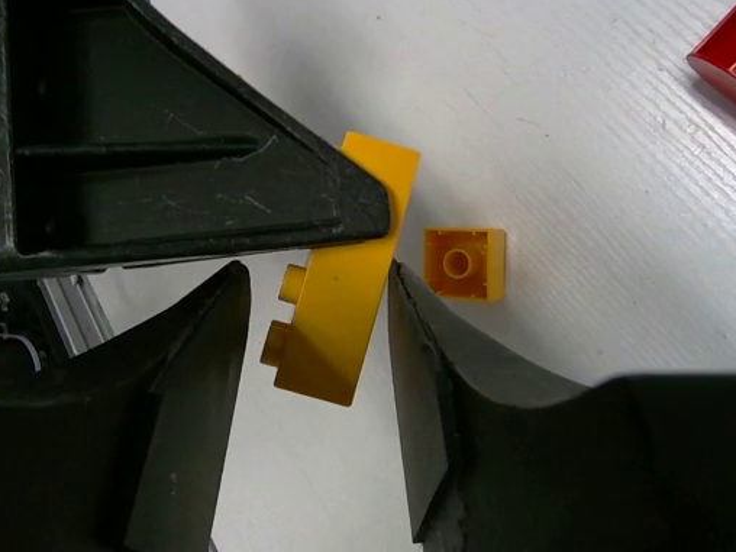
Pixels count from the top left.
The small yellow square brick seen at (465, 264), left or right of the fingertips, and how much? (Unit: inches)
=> Roughly 2.4 in right.
